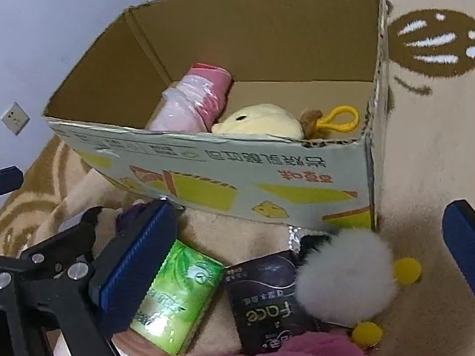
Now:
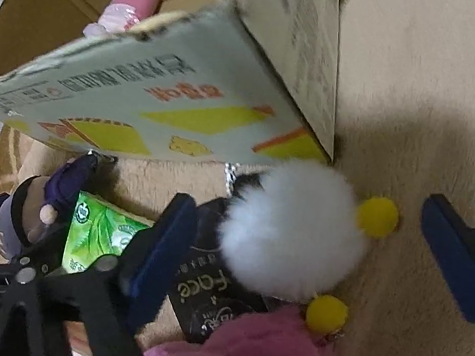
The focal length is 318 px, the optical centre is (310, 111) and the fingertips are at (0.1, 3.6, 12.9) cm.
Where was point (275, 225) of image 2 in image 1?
[340, 271]
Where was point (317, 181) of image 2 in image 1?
[370, 244]
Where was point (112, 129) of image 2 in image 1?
[213, 187]
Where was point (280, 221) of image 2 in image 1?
[345, 268]
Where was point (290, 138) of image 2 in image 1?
[355, 213]
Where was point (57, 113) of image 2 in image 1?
[167, 166]
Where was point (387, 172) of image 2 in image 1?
[413, 242]
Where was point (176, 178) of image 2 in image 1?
[242, 232]
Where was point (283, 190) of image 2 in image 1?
[348, 248]
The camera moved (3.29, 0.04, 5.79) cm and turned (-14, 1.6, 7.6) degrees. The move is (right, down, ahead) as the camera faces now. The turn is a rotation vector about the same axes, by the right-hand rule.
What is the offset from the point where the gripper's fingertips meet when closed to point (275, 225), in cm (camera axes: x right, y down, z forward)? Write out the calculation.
Match in image 1: (340, 271)
Lens distortion: too large to triangulate
Depth ≈ 10.9 cm
Right of the camera ≈ -1.3 cm
Down from the camera ≈ 4.1 cm
Offset = (right, down, depth) − fingertips = (-1.3, 4.1, 10.9) − (0.1, 3.6, 12.9) = (-1.4, 0.5, -2.0) cm
Between the fingers? yes
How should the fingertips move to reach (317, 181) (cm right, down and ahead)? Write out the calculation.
Match in image 1: (370, 244)
Lens distortion: too large to triangulate
Depth ≈ 11.6 cm
Right of the camera = (x − centre x) × depth / focal length = (317 − 310) × 11.6 / 318 = 0.3 cm
Down from the camera = (y − centre y) × depth / focal length = (181 − 111) × 11.6 / 318 = 2.6 cm
Offset = (right, down, depth) − fingertips = (0.3, 2.6, 11.6) − (0.1, 3.6, 12.9) = (0.2, -1.0, -1.3) cm
Between the fingers? maybe
